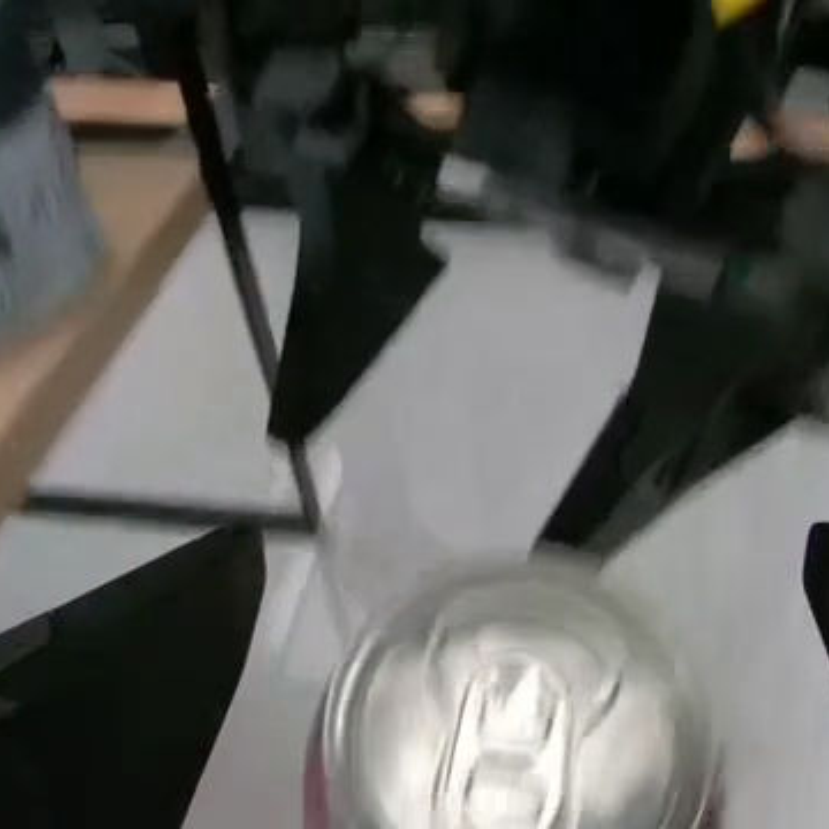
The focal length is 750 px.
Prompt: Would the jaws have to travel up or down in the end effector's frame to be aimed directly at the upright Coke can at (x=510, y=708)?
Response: down

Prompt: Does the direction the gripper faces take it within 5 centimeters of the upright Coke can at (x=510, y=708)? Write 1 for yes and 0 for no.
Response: 1

